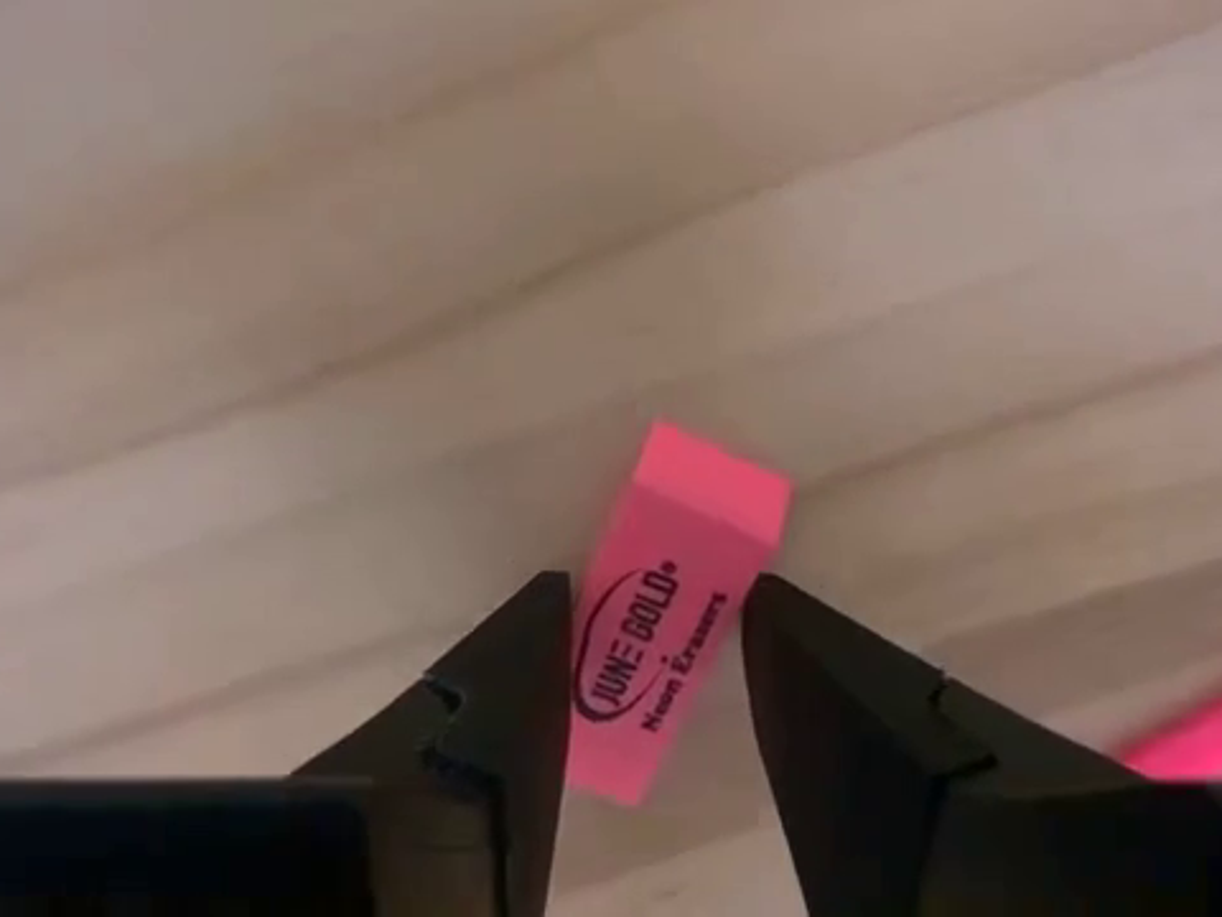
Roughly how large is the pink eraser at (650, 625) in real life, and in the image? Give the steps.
Real size ≈ 4.6 cm
Edge pixels: (578, 785), (729, 453)
Size in the image = √((729 - 578)² + (785 - 453)²) = 365 px
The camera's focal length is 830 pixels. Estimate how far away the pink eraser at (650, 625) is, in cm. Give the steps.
Distance from the camera = focal length × real size / size in the image = 830 × 4.6 / 365 = 10.5 cm
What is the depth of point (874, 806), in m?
0.070
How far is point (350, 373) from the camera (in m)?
0.103
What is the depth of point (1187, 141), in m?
0.091
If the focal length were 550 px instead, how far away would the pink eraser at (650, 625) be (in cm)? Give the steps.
Distance from the camera = focal length × real size / size in the image = 550 × 4.6 / 365 = 6.9 cm
